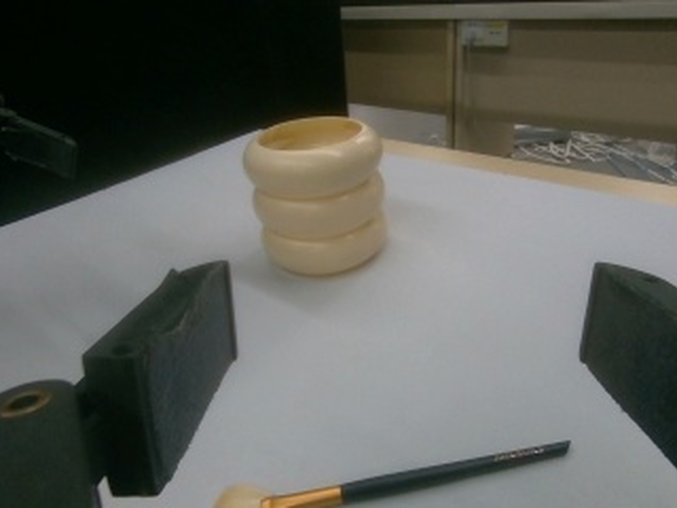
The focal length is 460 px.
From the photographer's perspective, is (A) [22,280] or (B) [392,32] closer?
(A) [22,280]

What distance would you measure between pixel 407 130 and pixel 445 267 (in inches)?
79.21

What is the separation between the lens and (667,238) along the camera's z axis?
0.345 metres

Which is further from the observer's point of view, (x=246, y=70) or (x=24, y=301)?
(x=246, y=70)

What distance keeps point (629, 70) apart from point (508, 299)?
1405mm

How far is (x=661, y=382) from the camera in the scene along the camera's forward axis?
2.82 inches

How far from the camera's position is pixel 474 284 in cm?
32.4

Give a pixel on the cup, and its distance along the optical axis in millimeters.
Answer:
(322,195), 317 millimeters

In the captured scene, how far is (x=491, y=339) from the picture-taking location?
0.906 ft

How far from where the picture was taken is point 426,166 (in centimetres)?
52.0

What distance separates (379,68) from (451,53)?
1.126ft

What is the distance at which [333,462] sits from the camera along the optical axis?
220 mm

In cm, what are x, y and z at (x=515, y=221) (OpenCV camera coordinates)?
(15.5, -2.9, 39.5)

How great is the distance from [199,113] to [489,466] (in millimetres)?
744

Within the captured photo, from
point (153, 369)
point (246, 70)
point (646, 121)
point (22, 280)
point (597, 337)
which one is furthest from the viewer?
point (646, 121)

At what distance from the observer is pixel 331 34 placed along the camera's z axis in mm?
1130

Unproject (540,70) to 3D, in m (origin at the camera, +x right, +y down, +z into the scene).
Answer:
(0.659, -0.596, 1.455)

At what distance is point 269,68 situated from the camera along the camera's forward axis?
938 millimetres
